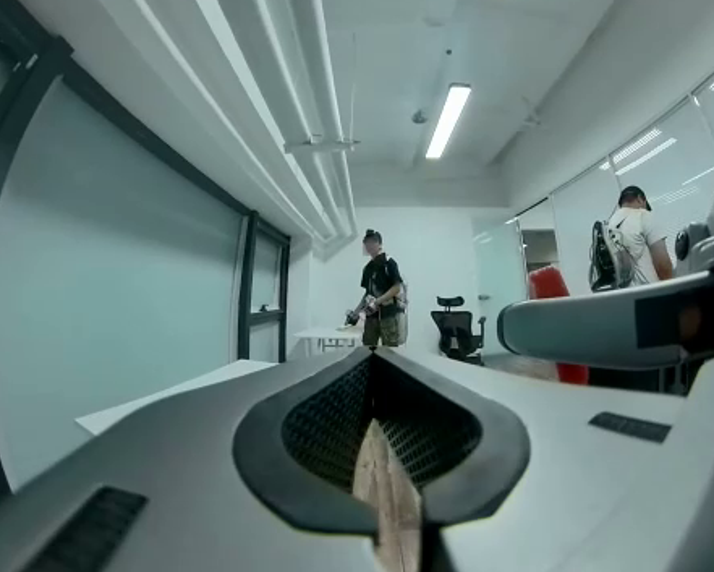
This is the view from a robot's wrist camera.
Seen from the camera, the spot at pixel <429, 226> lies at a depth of 390 centimeters.
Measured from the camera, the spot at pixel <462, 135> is 311 centimeters away.
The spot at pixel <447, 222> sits 390 centimeters from the camera.
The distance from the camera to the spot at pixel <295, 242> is 291 centimeters.
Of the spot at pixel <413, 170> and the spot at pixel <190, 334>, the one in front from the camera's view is the spot at pixel <190, 334>.
